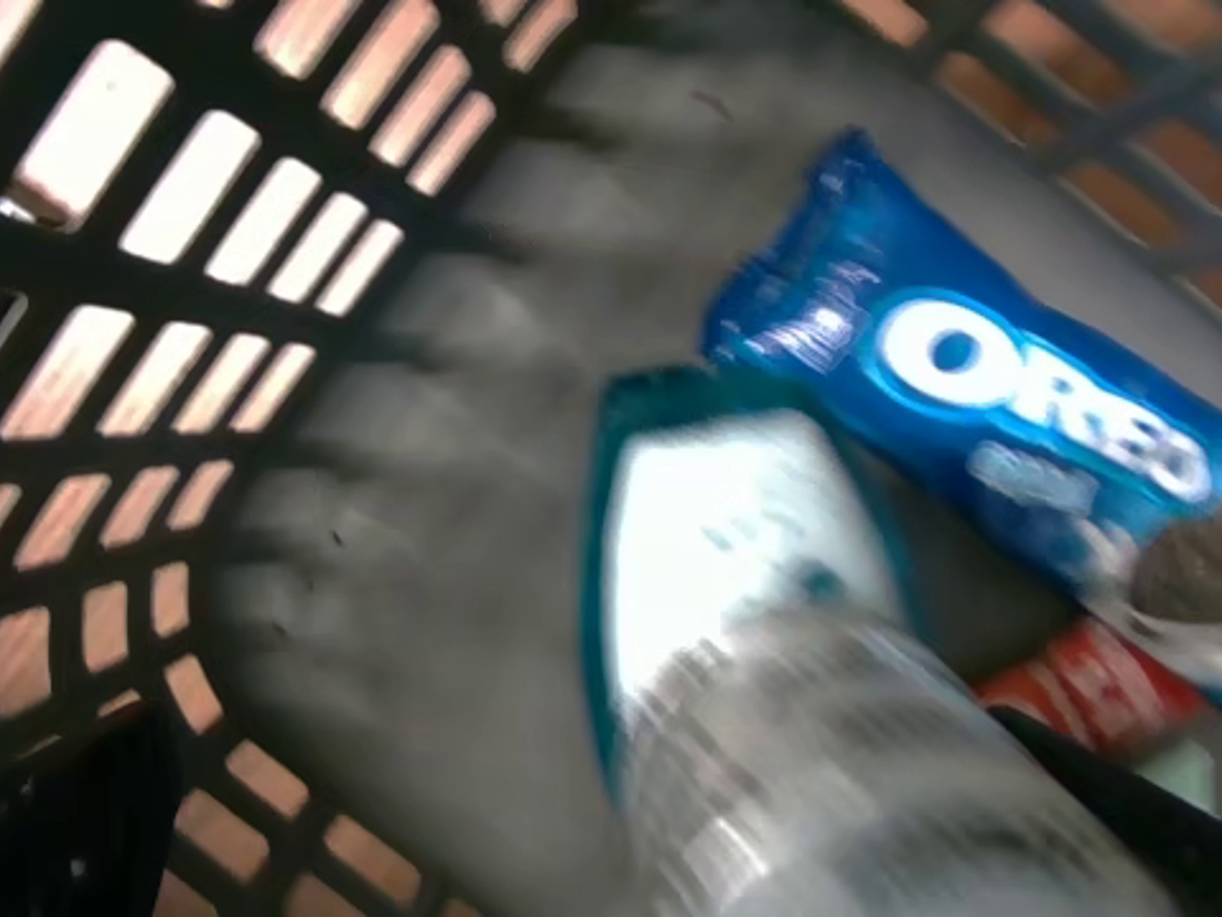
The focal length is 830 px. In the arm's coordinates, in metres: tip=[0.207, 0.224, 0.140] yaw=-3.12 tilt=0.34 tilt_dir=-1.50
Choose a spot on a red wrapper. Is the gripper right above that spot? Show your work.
Red wrapper: pixel (1093, 689)
Where the gripper would land: (567, 530)
Offset right in the picture ~ 0.134 m
Offset up in the picture ~ -0.036 m
Picture right, in the arm's axes = (cos(yaw), sin(yaw)) = (cos(-3.12), sin(-3.12)) = (-1.000, -0.022)
Picture up, in the arm's axes = (-sin(yaw), cos(yaw)) = (0.022, -1.000)
Move = offset right * picture right + offset up * picture up = 0.134 * (-1.000, -0.022) + (-0.036) * (0.022, -1.000) = (-0.135, 0.033) m
Target = tip + move = (0.207, 0.224) + (-0.135, 0.033) = (0.072, 0.257) m
Length of the move = sqrt((-0.135)**2 + 0.033**2) = 0.139 m
Lined up (within 0.02 m)? 0.139 >= 0.02, so no
